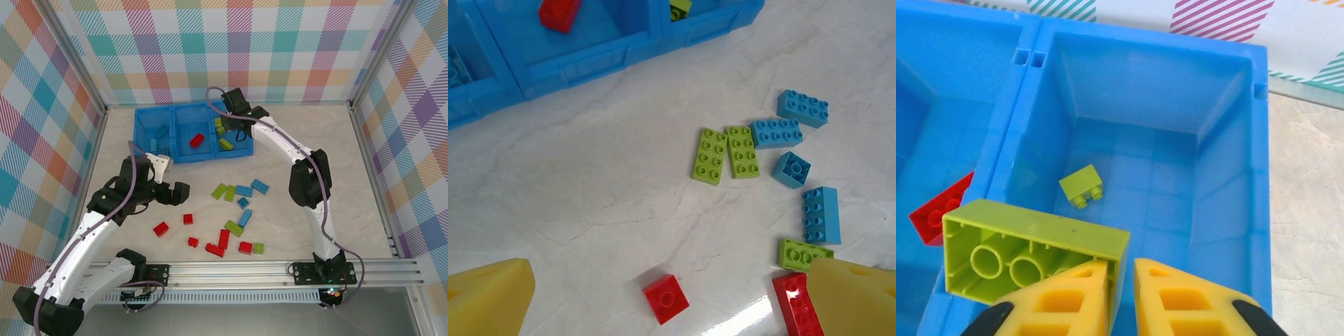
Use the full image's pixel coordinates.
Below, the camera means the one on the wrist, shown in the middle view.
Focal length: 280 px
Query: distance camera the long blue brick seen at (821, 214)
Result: 0.307 meters, roughly.
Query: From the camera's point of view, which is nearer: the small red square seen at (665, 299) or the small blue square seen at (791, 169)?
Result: The small red square, by the look of it.
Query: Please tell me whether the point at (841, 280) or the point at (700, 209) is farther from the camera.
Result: I'd go with the point at (700, 209).
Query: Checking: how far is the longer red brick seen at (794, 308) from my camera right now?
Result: I'd say 0.277 meters.
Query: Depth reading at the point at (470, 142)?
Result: I'd say 0.273 meters.
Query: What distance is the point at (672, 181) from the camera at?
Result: 0.308 meters.
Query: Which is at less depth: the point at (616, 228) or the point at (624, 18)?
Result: The point at (616, 228) is closer.
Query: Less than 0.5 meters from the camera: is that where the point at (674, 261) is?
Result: yes
